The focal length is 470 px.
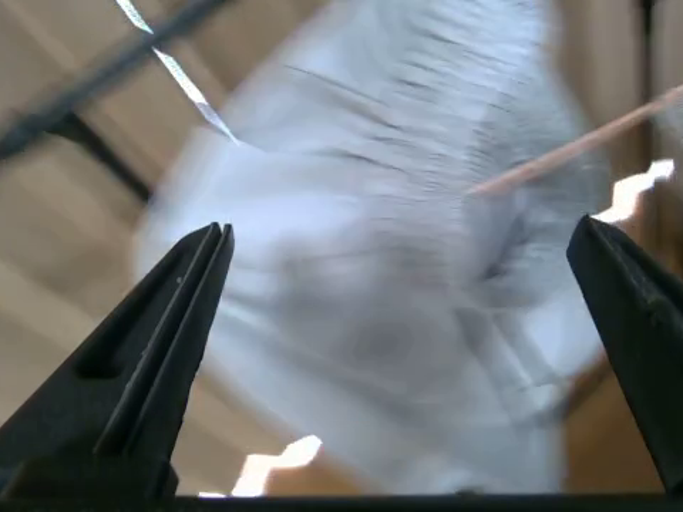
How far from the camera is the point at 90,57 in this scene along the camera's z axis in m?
0.597

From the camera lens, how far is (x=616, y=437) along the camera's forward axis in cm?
104.6

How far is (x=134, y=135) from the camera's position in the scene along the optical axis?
671mm

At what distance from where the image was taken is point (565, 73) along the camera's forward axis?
0.921 m

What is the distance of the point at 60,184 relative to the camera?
668 millimetres

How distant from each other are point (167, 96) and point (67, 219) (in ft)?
0.781

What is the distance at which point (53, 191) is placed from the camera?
671mm

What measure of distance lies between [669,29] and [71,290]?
1.306 meters

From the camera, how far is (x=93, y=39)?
587mm

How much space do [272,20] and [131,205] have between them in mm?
349

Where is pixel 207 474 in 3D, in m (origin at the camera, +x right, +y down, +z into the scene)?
(-0.330, 0.540, 1.153)

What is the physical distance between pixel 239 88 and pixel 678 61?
40.72 inches

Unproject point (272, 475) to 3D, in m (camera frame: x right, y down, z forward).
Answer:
(-0.186, 0.602, 1.269)

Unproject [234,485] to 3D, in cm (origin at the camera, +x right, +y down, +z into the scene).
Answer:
(-28.2, 60.9, 123.2)

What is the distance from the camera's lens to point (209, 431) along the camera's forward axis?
107.0 centimetres

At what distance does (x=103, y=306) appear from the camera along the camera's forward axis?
0.803 metres

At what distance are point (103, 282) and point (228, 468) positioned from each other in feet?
2.114

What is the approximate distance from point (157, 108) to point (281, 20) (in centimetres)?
21.4
